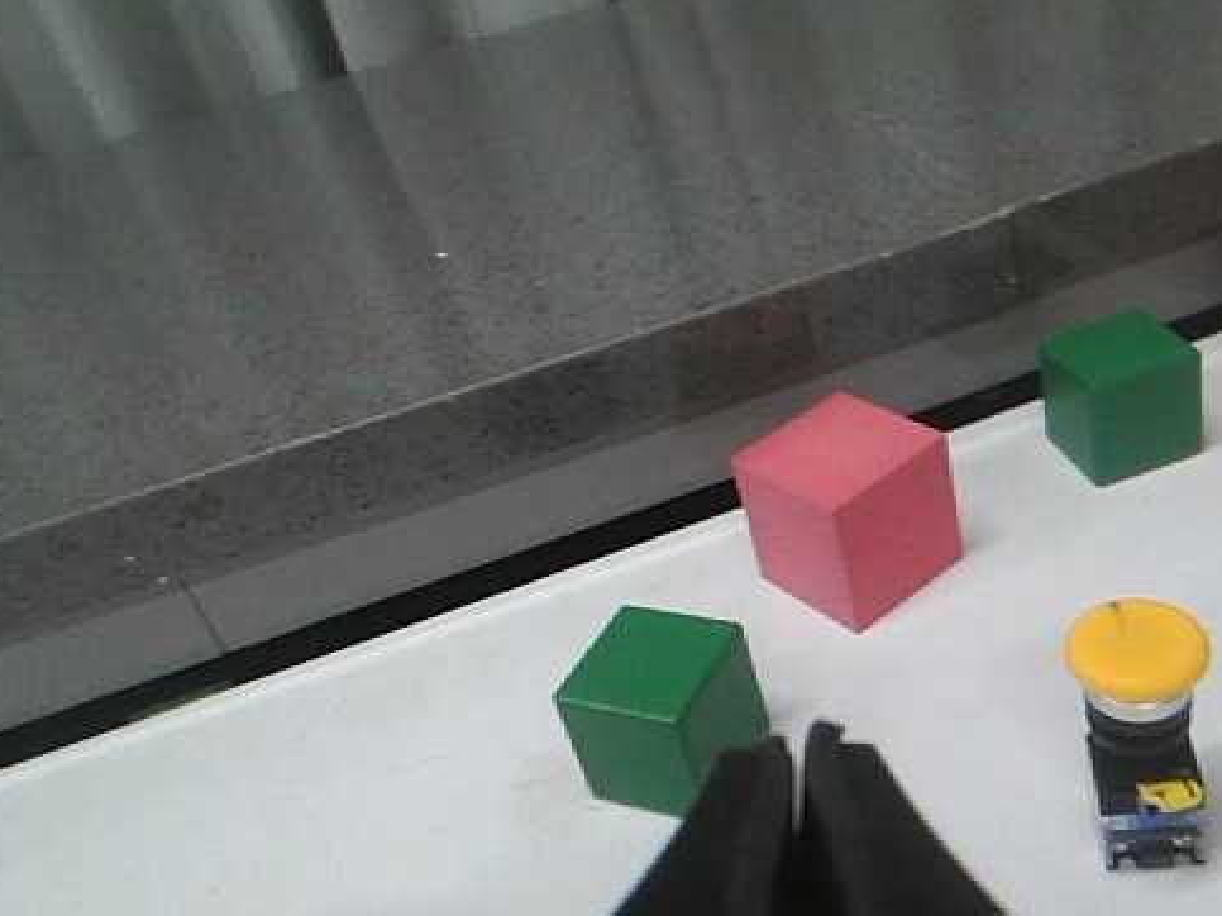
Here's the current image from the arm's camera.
- Is the left half of the image free of the pink cube at 846,489?
= yes
- If a detector's box for the pink cube at 846,489 landed squarely on the green cube at 659,697, is the box displaced to the left or right of where it belongs?
= left
